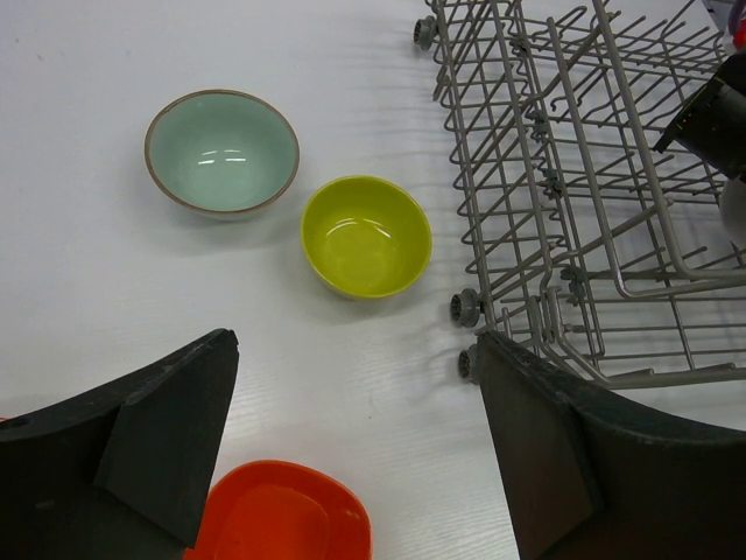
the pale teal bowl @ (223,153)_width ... 119 millimetres
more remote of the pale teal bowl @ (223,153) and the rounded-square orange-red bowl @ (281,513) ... the pale teal bowl
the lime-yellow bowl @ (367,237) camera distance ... 430 millimetres
